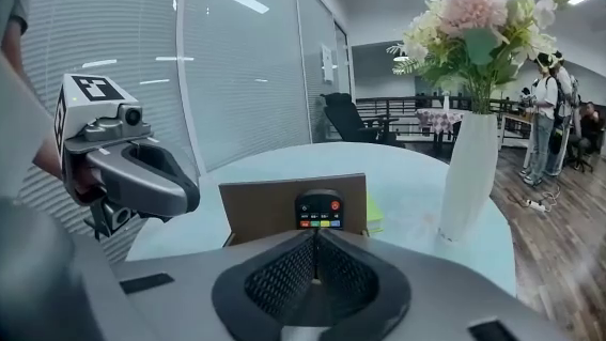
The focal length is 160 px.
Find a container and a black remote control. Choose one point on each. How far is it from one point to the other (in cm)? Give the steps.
Container: pixel (293, 208), depth ≈ 15.8 cm
Black remote control: pixel (319, 208), depth ≈ 14.2 cm
Gap across the image ≈ 2.7 cm
Depth gap = 15.8 - 14.2 = 1.6 cm
Total distance = √(gap across the image² + depth gap²) = √(2.7² + 1.6²) = 3.1 cm
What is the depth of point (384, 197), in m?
0.371
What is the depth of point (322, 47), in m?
1.828
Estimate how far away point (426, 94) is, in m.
3.438
